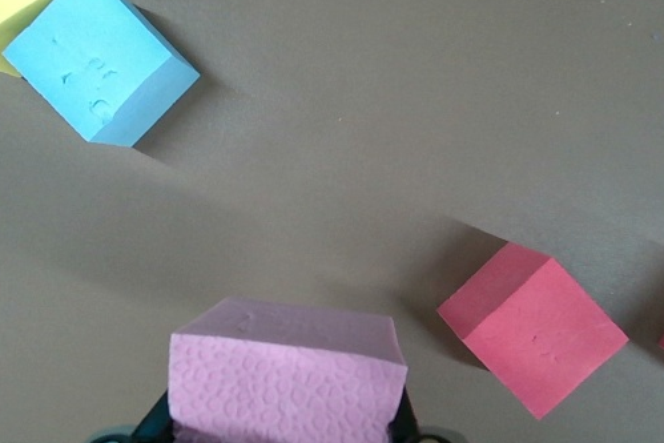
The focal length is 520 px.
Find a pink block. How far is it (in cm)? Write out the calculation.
Location: (523, 315)
Opposite edges: (481, 270), (582, 379)
Size in the image = sqrt((582 - 481)^2 + (379 - 270)^2) = 149 px
True size: about 7.8 cm
Depth = focal length * true size / size in the image = 520 * 7.8 / 149 = 27.2 cm
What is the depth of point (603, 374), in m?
0.322
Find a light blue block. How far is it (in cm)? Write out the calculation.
Location: (92, 53)
Opposite edges: (55, 108), (144, 19)
Size in the image = sqrt((144 - 55)^2 + (108 - 19)^2) = 126 px
True size: about 6.3 cm
Depth = focal length * true size / size in the image = 520 * 6.3 / 126 = 26.0 cm
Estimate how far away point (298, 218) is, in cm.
31.5
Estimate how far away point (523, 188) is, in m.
0.310
